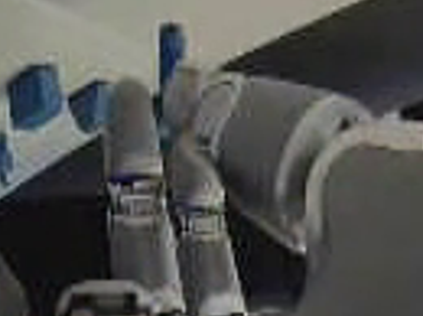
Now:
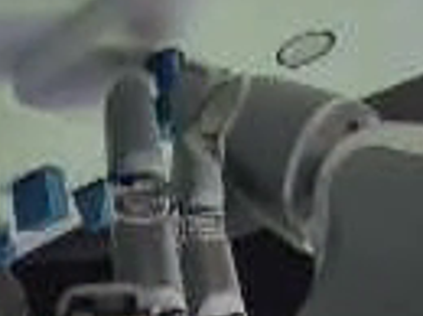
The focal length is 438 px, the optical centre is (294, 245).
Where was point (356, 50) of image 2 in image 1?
out of view
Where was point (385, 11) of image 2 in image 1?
out of view
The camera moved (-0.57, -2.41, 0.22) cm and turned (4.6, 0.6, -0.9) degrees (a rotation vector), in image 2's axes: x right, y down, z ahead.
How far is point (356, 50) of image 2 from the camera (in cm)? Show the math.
Match in image 1: out of view, so can't triangulate
Depth by eye ≈ 17.4 cm
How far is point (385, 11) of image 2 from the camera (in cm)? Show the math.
Match in image 1: out of view, so can't triangulate
Depth by eye ≈ 15.1 cm
